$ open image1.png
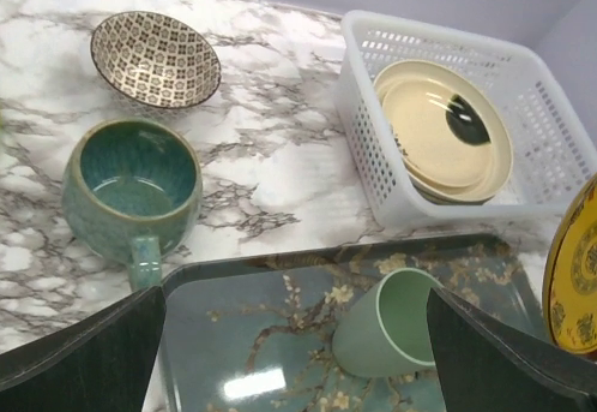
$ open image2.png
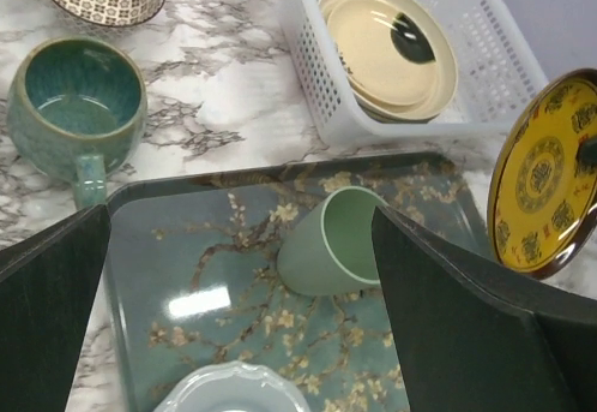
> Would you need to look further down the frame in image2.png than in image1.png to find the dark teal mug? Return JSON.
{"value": "no"}
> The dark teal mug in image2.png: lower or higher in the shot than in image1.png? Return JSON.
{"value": "higher"}
